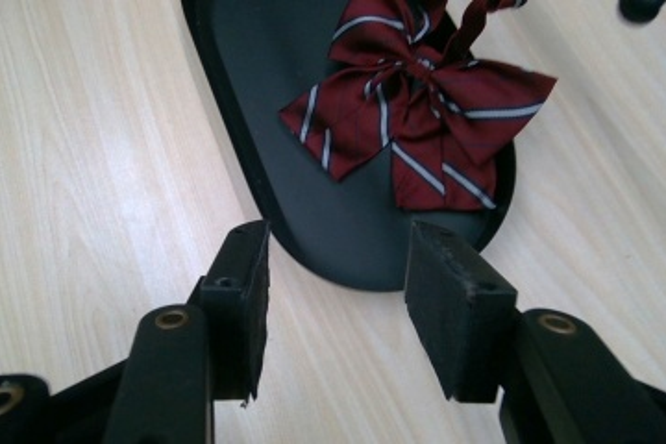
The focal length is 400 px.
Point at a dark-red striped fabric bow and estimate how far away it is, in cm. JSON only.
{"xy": [426, 104], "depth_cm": 24.3}
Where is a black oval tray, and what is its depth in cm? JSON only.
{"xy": [341, 228], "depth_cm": 25.4}
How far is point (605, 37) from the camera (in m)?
0.272
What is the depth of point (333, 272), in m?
0.248
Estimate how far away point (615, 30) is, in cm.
27.3
